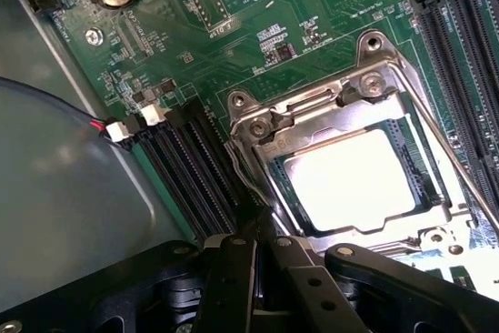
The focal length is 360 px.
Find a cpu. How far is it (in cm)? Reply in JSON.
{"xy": [354, 179], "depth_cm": 14.2}
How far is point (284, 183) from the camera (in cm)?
15.7
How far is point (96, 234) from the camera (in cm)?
14.8
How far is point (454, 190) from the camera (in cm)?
13.9
